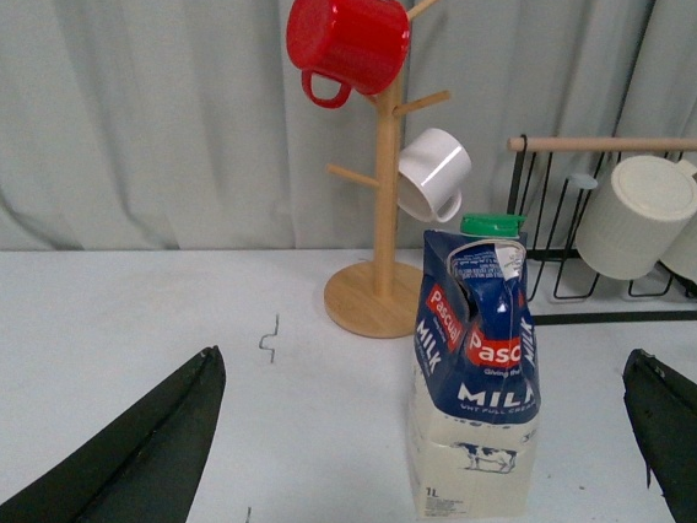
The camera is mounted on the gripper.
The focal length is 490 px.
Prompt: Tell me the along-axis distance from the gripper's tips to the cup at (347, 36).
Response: About 28.9 centimeters, forward only.

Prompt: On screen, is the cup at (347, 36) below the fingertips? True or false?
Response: False.

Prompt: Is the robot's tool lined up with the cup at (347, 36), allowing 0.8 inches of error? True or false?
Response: false

